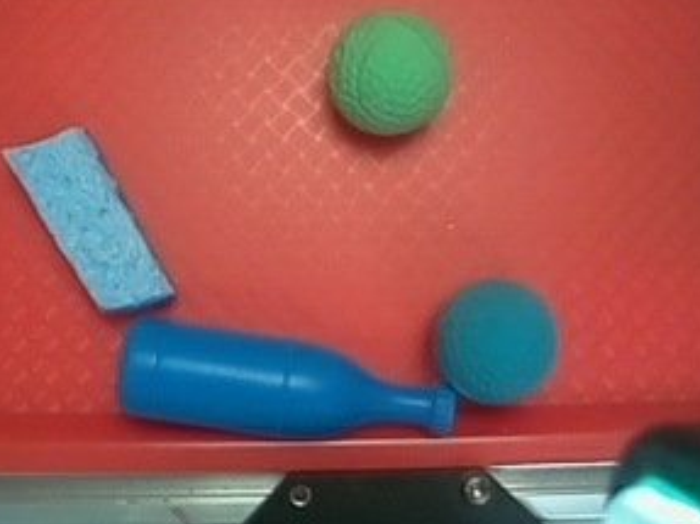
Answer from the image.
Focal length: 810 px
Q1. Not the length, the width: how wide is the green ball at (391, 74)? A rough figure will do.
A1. 0.04 m

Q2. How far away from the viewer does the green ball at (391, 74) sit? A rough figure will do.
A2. 0.26 m

